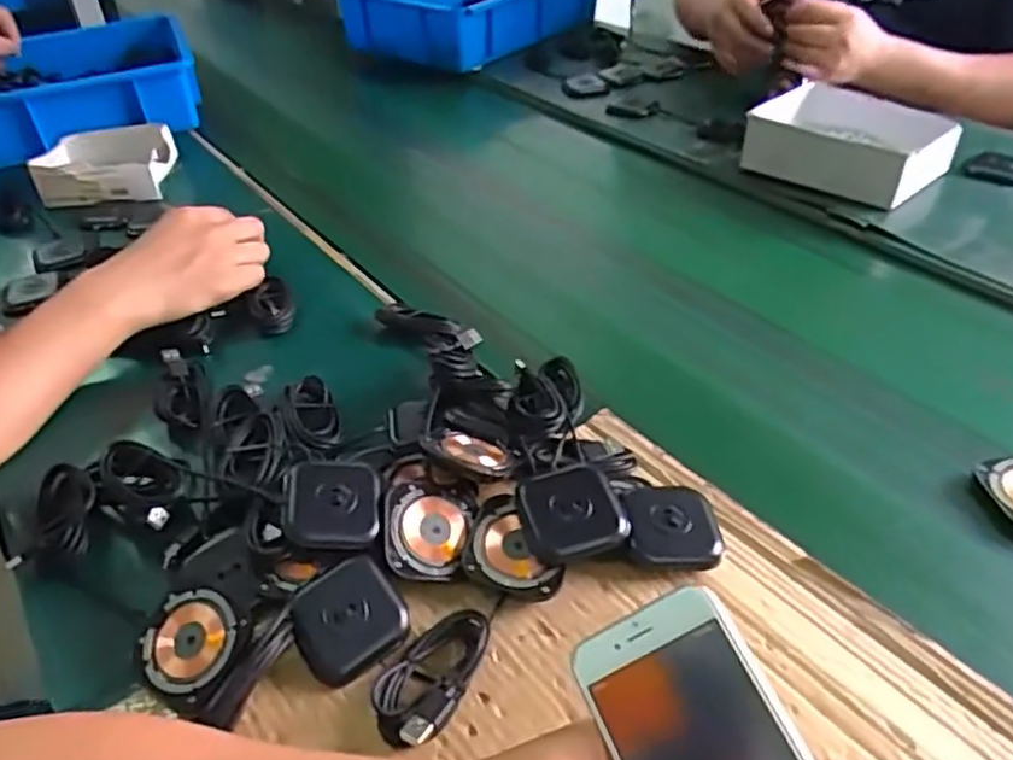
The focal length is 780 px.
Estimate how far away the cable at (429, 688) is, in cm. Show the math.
Endpoints: (480, 611), (383, 740)
Actual size ≈ 8.4 cm
Size in pixels = √((480 - 383)² + (740 - 611)²) = 161 px
Depth = focal length × actual size / size in pixels = 780 × 8.4 / 161 = 40.7 cm
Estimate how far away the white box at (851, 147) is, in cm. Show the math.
Endpoints: (747, 115), (947, 173)
Actual size ≈ 22.3 cm
Size in pixels = √((947 - 747)² + (173 - 115)²) = 208 px
Depth = focal length × actual size / size in pixels = 780 × 22.3 / 208 = 83.6 cm
